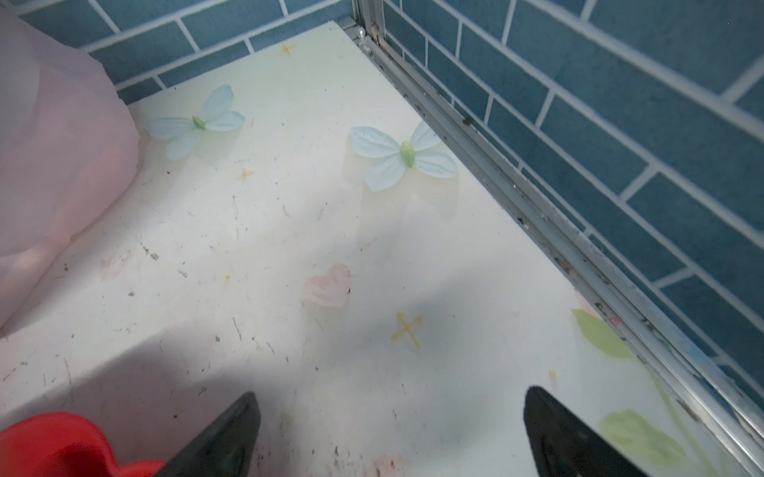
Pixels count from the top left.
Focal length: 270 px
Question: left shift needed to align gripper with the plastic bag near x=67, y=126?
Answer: yes

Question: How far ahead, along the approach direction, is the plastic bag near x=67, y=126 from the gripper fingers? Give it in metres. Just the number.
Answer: 0.17

